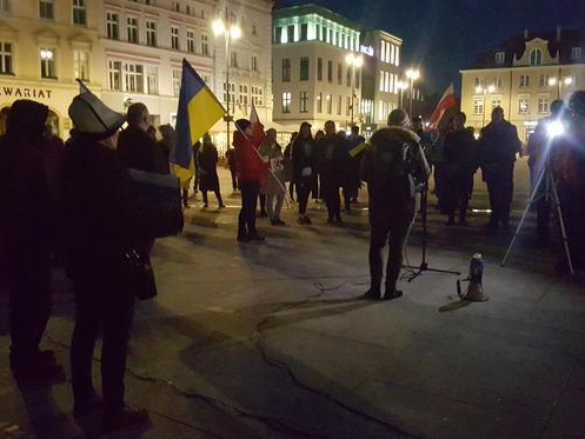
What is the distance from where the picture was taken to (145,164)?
5914 millimetres

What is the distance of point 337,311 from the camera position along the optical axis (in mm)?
6350

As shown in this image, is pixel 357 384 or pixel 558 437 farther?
pixel 357 384

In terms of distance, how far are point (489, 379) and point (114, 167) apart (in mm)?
3001

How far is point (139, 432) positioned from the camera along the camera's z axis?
388 centimetres

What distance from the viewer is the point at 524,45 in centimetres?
7898

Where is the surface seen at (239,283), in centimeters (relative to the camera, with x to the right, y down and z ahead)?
(-64, 77, 763)

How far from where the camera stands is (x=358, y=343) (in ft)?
17.6

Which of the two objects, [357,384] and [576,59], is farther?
[576,59]

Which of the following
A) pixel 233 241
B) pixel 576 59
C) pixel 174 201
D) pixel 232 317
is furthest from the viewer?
pixel 576 59

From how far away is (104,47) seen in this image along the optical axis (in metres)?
42.5

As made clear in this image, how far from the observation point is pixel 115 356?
153 inches

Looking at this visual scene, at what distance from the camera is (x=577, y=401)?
4206 mm

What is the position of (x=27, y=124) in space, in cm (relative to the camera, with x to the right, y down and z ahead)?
(-196, -71, 468)

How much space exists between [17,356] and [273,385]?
1.94 m

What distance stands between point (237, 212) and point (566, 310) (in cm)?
948

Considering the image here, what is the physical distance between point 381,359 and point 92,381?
219 centimetres

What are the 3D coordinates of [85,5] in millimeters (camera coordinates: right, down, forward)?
(-13531, -13989, 41193)

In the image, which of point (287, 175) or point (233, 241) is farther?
point (287, 175)

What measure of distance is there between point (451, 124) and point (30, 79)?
32647 millimetres

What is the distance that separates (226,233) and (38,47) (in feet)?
108

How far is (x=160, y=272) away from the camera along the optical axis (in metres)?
8.21

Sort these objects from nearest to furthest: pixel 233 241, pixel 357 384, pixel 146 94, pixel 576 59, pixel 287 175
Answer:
1. pixel 357 384
2. pixel 233 241
3. pixel 287 175
4. pixel 146 94
5. pixel 576 59
